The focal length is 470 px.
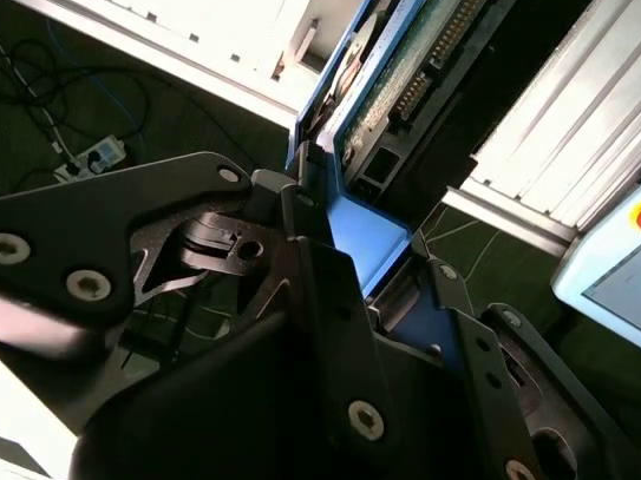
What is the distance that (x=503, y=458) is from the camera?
75 millimetres

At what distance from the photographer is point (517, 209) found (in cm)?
50.2

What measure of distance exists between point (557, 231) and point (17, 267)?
544 mm

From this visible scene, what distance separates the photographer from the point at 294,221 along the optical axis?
0.106 m

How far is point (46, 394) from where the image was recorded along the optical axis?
0.062 m

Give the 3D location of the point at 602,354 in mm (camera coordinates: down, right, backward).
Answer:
(423, 1042, -1743)

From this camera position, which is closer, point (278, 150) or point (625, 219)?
point (625, 219)

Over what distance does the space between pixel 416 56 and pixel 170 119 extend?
130.2 cm

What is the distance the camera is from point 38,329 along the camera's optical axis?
0.063 metres

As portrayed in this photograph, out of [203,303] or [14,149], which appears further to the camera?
[203,303]

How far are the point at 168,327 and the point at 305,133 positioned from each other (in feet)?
5.377

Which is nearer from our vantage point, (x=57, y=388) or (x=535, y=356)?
(x=57, y=388)

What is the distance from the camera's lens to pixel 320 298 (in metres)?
0.084

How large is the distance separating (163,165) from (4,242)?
0.125 ft

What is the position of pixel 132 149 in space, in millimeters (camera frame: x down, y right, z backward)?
(-268, -553, -1353)

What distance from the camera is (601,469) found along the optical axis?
0.091m

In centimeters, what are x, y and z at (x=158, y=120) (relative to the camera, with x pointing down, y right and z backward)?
(-34.0, -46.1, -130.9)

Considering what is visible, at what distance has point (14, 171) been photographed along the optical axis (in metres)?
1.381

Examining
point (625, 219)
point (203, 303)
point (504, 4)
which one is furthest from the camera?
point (203, 303)

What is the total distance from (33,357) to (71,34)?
4.584 feet

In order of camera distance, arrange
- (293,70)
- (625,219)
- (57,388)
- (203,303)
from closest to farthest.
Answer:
1. (57,388)
2. (293,70)
3. (625,219)
4. (203,303)

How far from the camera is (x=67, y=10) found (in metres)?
0.395

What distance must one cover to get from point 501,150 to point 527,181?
47mm
